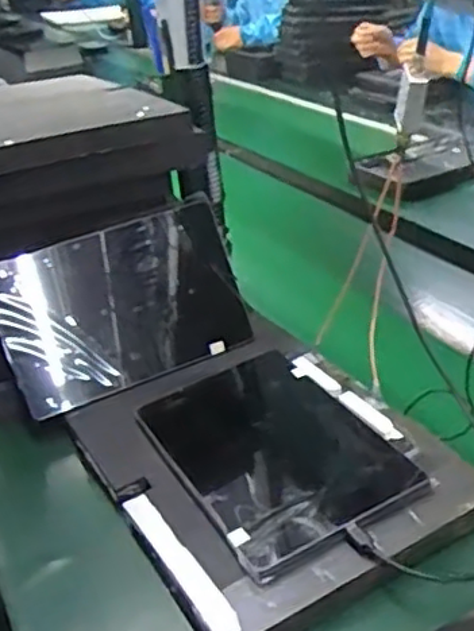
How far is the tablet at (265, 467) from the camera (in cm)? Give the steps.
Opposite edges: (223, 370), (342, 534)
Physical size ≈ 18.1 cm
Apparent size = √((342 - 223)² + (534 - 370)²) = 203 px
Focal length ≈ 770 px
Depth = focal length × physical size / apparent size = 770 × 18.1 / 203 = 68.7 cm
